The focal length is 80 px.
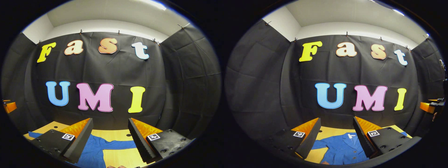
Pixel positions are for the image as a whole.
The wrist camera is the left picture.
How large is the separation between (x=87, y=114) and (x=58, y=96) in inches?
15.27

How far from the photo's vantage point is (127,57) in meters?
0.716

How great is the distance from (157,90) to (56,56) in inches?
48.98

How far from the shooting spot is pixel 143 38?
2.531 ft

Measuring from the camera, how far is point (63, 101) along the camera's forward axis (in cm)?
65.5

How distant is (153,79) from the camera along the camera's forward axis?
74.5 cm

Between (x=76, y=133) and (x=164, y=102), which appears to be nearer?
(x=76, y=133)

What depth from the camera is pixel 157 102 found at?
0.740 m

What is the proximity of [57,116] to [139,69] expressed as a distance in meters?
1.167

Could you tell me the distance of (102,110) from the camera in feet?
2.221

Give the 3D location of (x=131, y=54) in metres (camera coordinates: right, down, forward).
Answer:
(0.210, -0.353, 0.725)

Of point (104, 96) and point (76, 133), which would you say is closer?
point (76, 133)

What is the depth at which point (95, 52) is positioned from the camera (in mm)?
671

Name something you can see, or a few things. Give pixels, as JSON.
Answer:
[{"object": "pale wooden desk", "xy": [121, 161]}, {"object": "black cloth wall", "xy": [182, 77]}]

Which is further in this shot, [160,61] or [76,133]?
[160,61]

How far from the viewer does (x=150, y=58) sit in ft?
2.488

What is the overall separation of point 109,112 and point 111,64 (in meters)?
0.535

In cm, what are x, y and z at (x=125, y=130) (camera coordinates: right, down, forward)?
(15.7, 62.1, 70.5)
